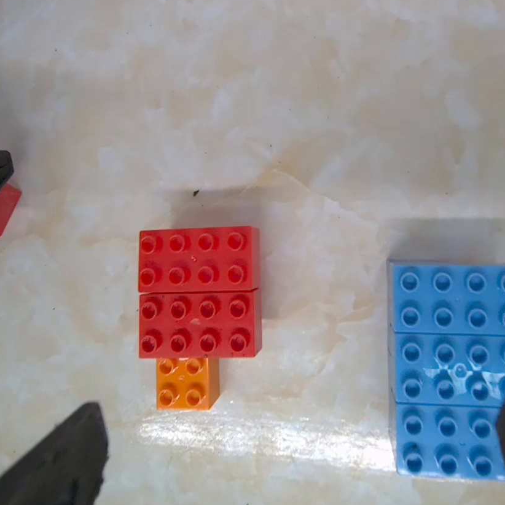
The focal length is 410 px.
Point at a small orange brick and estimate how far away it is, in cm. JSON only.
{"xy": [187, 385], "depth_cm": 23.7}
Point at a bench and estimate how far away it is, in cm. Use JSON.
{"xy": [368, 35], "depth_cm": 26.5}
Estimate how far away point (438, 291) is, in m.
0.21
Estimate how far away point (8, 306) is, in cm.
27.2
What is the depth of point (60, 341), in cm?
26.7
